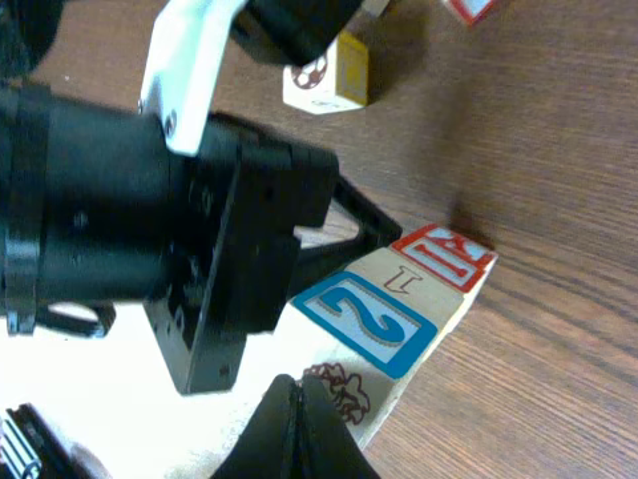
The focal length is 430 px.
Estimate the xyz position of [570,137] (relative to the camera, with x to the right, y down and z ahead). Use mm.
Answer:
(99, -40, 174)

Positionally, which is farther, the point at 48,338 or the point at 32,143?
the point at 48,338

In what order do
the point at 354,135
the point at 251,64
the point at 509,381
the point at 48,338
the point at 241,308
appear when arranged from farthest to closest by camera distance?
the point at 48,338 → the point at 251,64 → the point at 354,135 → the point at 509,381 → the point at 241,308

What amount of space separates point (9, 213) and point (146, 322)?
0.874 ft

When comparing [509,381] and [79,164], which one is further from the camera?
[509,381]

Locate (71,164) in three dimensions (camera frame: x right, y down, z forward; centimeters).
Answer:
(-5.8, -1.7, 9.7)

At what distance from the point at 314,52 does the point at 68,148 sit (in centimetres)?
6.6

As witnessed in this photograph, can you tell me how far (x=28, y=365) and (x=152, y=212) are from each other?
0.486m

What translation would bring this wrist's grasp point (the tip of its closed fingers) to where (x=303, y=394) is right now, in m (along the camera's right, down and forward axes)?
(0.002, -0.005, -0.011)

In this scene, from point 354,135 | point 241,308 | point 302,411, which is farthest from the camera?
point 354,135

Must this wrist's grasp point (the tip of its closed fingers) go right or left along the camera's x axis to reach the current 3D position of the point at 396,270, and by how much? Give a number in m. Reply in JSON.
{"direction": "right", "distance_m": 0.032}

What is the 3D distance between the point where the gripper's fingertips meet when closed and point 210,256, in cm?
3.6

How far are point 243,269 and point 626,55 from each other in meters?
0.164

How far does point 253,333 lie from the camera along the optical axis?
0.354 feet

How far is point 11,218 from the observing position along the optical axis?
0.090m

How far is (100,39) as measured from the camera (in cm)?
35.8

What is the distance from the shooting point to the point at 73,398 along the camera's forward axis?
0.410 meters

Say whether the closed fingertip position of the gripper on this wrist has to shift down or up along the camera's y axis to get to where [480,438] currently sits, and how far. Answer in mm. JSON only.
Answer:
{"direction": "down", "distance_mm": 55}

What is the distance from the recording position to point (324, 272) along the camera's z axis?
161 mm

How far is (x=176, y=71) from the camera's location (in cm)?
11.1

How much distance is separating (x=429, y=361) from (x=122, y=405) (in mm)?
280

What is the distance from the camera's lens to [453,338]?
20.2cm

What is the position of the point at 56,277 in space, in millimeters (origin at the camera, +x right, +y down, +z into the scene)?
(-63, 9, 100)

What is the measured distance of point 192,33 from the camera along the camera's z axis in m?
0.103

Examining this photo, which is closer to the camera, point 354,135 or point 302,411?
point 302,411

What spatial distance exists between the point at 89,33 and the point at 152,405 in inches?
12.73

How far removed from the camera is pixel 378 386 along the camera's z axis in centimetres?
10.7
